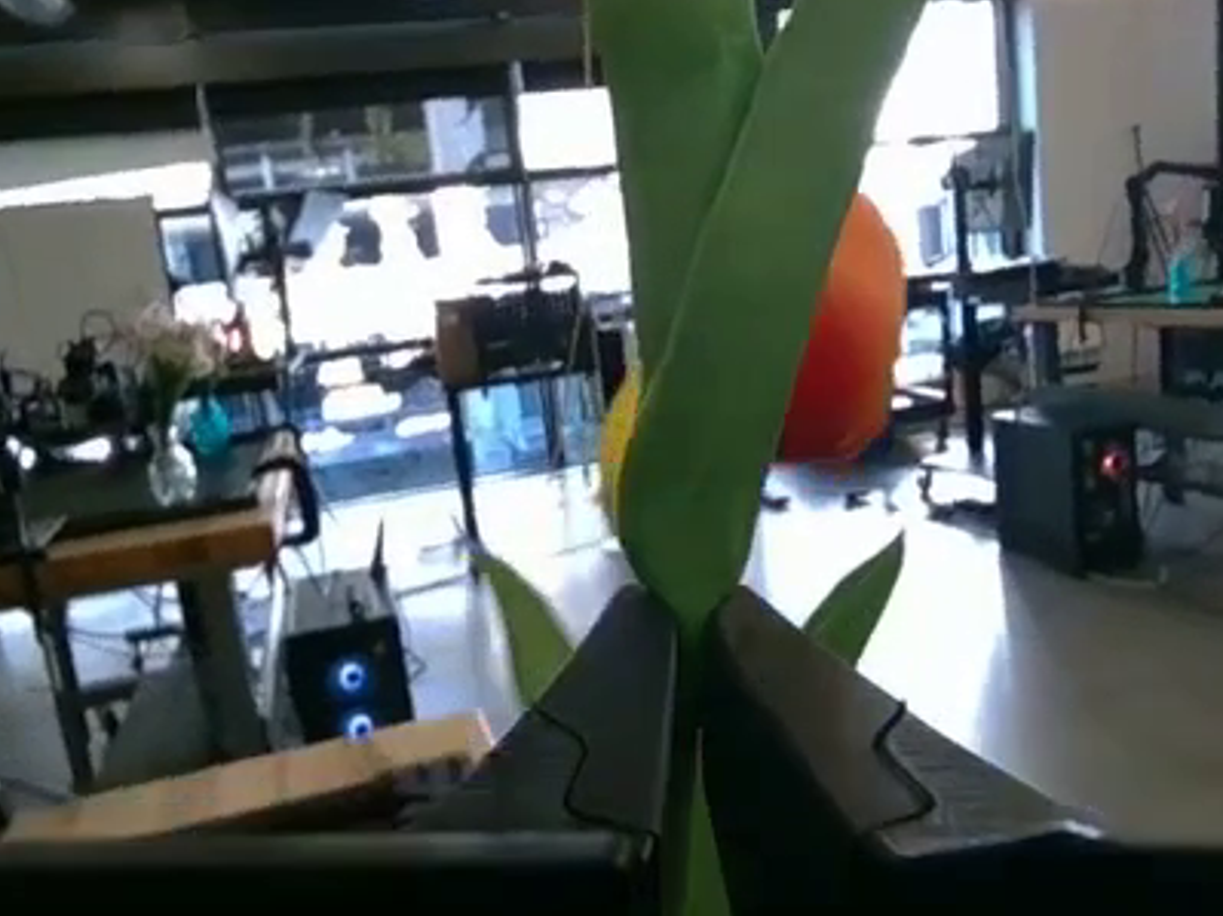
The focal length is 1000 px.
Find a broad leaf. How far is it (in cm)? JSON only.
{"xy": [724, 372], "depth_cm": 8.9}
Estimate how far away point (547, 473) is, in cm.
496.6
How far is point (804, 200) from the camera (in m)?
0.09
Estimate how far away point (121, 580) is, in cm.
144.9
